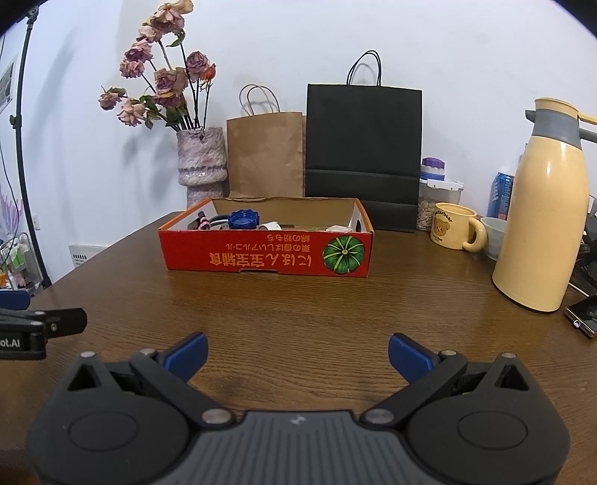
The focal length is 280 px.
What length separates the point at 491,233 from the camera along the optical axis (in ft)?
1.42

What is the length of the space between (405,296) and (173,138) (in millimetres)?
768

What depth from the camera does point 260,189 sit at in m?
0.66

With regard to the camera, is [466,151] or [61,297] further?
[466,151]

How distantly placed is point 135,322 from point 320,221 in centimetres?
42.0

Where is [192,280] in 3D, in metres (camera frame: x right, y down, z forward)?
(-0.160, 0.017, 0.393)

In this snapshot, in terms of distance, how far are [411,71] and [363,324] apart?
624 mm

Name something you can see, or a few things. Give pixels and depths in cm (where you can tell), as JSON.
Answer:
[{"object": "blue ridged cap", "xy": [243, 219], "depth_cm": 45.1}, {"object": "cream thermos", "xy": [541, 231]}, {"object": "red cardboard box", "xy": [261, 256], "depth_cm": 39.4}, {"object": "small bowl", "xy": [494, 231], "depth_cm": 42.5}, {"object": "brown wooden table", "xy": [299, 310], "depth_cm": 32.8}, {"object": "yellow mug", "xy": [455, 231], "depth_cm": 48.5}]

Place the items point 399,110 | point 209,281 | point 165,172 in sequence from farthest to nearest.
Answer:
point 165,172 > point 399,110 > point 209,281

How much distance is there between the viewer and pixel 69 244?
3.305 ft

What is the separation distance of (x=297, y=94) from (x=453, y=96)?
0.40m

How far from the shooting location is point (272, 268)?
1.321ft

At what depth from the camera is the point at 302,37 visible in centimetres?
52.3

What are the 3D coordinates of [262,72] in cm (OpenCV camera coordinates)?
(-9.6, -51.3, 58.4)

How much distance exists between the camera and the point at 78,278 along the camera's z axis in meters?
0.40

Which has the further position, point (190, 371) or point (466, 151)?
point (466, 151)

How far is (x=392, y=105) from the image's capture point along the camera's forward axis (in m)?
0.48

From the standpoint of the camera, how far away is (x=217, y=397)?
0.21m
